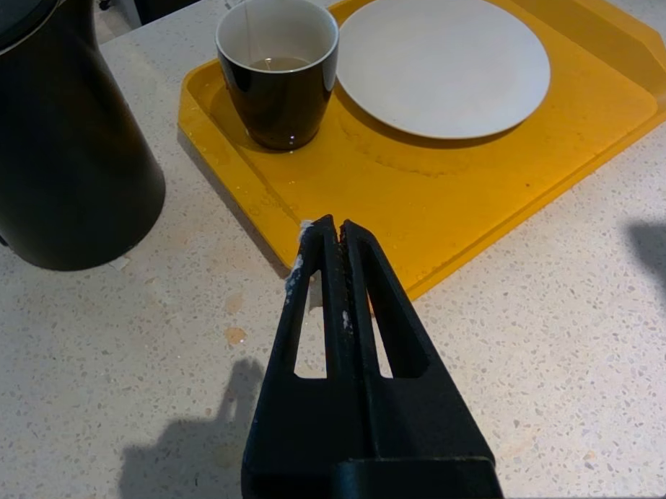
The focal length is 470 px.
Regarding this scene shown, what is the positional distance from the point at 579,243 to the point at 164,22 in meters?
0.447

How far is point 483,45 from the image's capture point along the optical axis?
1.515 feet

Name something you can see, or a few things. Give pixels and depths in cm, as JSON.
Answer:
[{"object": "counter", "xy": [49, 393], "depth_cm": 28.5}]

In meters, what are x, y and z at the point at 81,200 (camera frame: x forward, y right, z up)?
(0.285, -0.160, 0.032)

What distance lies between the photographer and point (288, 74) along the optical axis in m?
0.313

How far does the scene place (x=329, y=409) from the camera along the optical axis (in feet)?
0.260

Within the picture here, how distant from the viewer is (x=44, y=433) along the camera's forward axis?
0.273 meters

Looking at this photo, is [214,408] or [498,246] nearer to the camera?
[214,408]

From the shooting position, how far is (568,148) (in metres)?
0.418

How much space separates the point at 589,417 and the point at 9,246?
42.5 cm

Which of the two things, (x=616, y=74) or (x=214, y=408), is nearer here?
(x=214, y=408)

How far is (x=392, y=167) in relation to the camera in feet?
1.298

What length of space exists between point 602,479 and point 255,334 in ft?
0.755

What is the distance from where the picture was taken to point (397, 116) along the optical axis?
0.406 meters

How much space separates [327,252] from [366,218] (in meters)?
0.245

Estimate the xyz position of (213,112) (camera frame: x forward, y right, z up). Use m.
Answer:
(0.409, -0.107, 0.122)

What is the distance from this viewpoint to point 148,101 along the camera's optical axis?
42.0 cm
